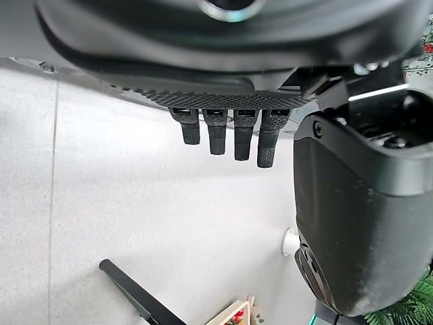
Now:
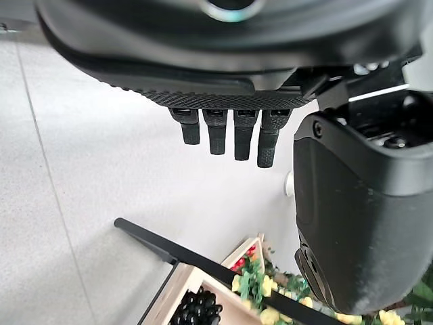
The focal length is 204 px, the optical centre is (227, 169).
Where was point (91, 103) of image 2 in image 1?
[111, 142]
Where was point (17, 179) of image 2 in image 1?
[18, 205]
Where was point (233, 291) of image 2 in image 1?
out of view
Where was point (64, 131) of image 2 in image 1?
[78, 164]
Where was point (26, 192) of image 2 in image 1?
[22, 220]
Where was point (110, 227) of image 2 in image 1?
[94, 268]
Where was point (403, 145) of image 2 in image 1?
on the gripper
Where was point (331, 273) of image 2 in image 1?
on the gripper
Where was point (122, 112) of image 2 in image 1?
[137, 153]
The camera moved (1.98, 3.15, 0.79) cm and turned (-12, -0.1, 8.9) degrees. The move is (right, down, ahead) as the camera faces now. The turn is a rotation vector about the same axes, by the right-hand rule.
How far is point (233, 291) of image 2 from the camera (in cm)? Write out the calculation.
Same point in image 1: out of view, so can't triangulate
Depth ~ 37.4 cm
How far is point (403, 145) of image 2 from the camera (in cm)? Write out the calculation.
Same point in image 1: it moves with the camera, so can't triangulate
Depth ~ 4.9 cm
